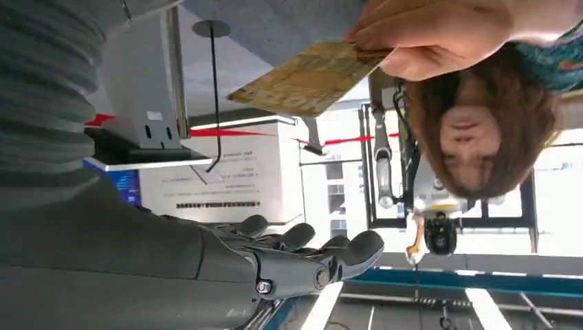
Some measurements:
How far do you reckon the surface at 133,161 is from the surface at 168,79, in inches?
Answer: 14.9 in
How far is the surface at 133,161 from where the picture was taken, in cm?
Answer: 94.7 cm
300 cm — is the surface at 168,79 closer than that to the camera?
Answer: yes
